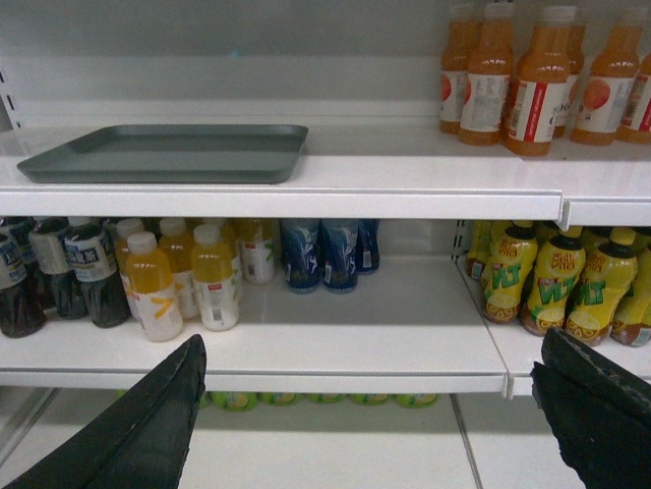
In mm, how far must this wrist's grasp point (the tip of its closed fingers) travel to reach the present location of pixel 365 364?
569

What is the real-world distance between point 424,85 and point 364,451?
27.98 inches

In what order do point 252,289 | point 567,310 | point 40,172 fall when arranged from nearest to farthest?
point 40,172, point 567,310, point 252,289

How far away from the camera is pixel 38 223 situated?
0.671 metres

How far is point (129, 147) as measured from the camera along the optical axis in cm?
61.7

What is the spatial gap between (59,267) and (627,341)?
0.964m

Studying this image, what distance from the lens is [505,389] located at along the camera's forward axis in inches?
24.95

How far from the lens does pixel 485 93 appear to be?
0.613m

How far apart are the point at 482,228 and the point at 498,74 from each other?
0.293 m

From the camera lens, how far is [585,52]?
2.356 feet

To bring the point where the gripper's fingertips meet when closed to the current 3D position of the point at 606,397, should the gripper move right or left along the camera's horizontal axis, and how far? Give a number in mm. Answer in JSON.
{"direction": "right", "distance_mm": 44}

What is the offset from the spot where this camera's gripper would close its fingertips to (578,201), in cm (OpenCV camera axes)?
(28.2, -8.2, 37.7)

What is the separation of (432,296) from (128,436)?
0.773 metres

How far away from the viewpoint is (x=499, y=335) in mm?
704

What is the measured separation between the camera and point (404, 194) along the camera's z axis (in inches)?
19.06

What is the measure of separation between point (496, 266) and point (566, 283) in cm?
10.6

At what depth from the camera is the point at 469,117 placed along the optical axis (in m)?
0.644

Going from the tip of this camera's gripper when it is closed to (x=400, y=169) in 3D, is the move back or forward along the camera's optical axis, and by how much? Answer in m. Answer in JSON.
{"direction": "forward", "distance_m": 0.449}

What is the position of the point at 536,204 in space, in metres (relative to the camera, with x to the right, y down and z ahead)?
(0.241, -0.056, 0.478)

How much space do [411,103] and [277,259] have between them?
41.6 cm

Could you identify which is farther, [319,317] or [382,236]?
[382,236]

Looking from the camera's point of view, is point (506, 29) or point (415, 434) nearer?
point (506, 29)

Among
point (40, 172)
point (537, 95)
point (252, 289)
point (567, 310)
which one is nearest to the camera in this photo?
point (40, 172)

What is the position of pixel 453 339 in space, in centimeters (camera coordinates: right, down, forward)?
(20.7, 15.1, 69.5)

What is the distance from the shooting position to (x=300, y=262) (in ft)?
2.551

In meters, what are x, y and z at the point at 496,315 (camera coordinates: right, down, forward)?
(0.292, 0.114, 0.720)

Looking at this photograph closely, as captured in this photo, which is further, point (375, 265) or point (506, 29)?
point (375, 265)
